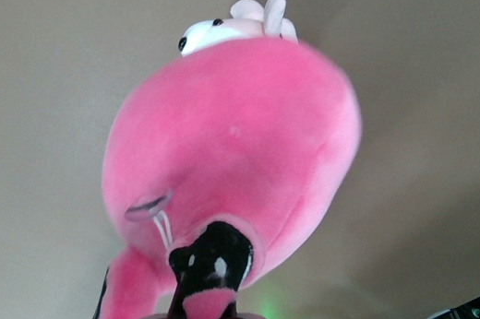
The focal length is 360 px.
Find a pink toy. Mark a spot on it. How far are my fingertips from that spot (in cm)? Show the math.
Where the fingertips would meet: at (206, 297), depth ~ 16.4 cm
Pink toy: at (233, 145), depth ~ 15.2 cm
Forward = object depth - fingertip depth = 15.2 - 16.4 = -1.2 cm
Right of the fingertips ~ 1.2 cm
Down from the fingertips ~ -6.9 cm
Total distance = sqrt(forward**2 + right**2 + down**2) = sqrt((-1.2)**2 + 1.2**2 + (-6.9)**2) = 7.1 cm
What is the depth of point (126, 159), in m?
0.163
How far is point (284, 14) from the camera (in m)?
0.471
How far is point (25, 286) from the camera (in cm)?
87.7
